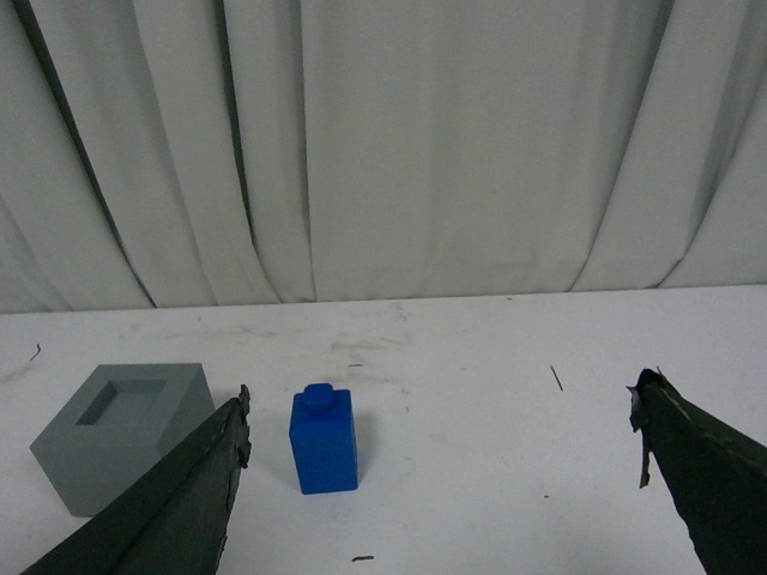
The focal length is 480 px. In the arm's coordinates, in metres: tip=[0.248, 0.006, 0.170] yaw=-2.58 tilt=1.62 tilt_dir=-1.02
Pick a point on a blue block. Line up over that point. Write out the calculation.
Blue block: pixel (324, 442)
Spot straight below the gripper: below the image
Offset right in the image ~ -0.056 m
Offset up in the image ~ 0.181 m
Image right, in the arm's axes = (cos(yaw), sin(yaw)) = (cos(-2.58), sin(-2.58)) = (-0.846, -0.533)
Image up, in the arm's axes = (-sin(yaw), cos(yaw)) = (0.533, -0.846)
Move = offset right * image right + offset up * image up = -0.056 * (-0.846, -0.533) + 0.181 * (0.533, -0.846) = (0.144, -0.123) m
New position = tip + move = (0.248, 0.006) + (0.144, -0.123) = (0.392, -0.117) m
Length of the move = sqrt(0.144**2 + (-0.123)**2) = 0.189 m
Lined up before moving (within 0.02 m)? 0.189 >= 0.02, so no
